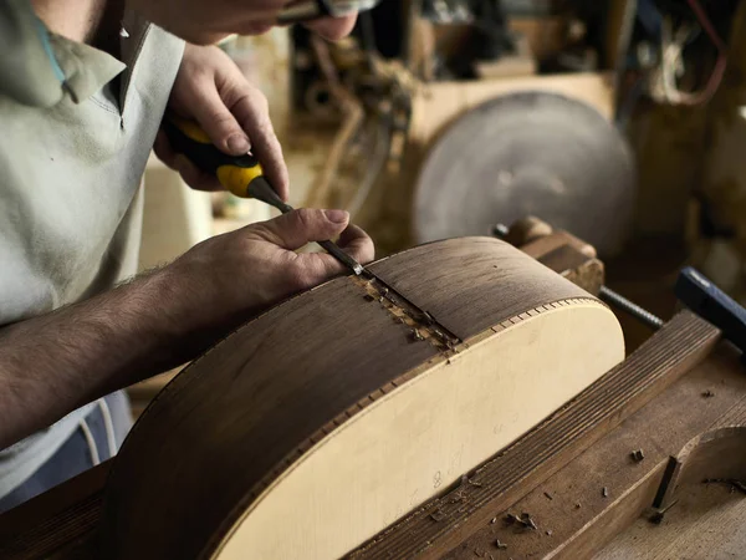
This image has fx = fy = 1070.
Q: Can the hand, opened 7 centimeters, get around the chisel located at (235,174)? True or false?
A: True
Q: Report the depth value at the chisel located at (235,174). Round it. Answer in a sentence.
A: In this image, the depth of the chisel located at (235,174) is roughly 84 centimeters.
